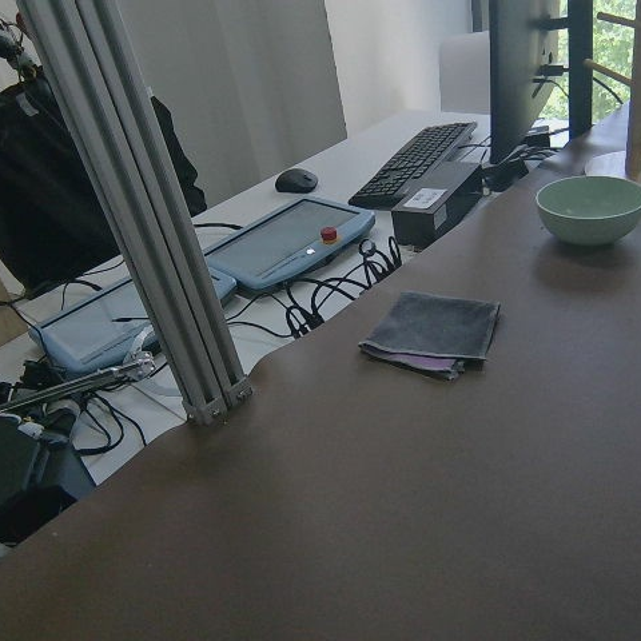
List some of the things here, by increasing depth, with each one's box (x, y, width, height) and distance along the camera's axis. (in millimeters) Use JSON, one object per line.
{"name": "aluminum profile post", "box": [19, 0, 232, 425], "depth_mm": 453}
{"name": "gray cloth", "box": [359, 291, 140, 88], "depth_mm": 694}
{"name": "black computer monitor", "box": [489, 0, 72, 163], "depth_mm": 995}
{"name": "aluminum profile post", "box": [568, 0, 26, 138], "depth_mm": 1094}
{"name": "dark gray box", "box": [391, 162, 91, 86], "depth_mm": 1100}
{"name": "black computer mouse", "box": [275, 168, 43, 26], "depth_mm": 1411}
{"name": "black computer keyboard", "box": [349, 123, 128, 87], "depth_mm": 1442}

